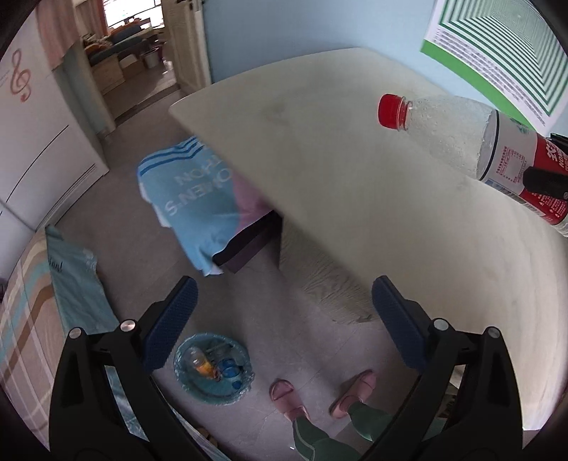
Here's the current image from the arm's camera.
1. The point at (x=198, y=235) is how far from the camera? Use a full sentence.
In this image, the depth of the point at (x=198, y=235) is roughly 51.9 cm.
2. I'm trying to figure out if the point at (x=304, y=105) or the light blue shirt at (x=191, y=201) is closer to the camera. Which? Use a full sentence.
Between the light blue shirt at (x=191, y=201) and the point at (x=304, y=105), the nearer to the camera turns out to be the point at (x=304, y=105).
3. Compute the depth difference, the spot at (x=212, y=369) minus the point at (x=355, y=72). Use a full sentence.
The range offset of the spot at (x=212, y=369) beyond the point at (x=355, y=72) is 16.3 cm.
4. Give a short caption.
An open robot gripper beside a white table, with a red-capped bottle held up at the right.
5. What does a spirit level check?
It checks whether a surface is perfectly horizontal or vertical.
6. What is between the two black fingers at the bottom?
Nothing is gripped there; the fingers are open, with only the floor and a person's feet seen between them.
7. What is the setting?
It is an indoor room with a grey floor, a white table and pale blue walls.
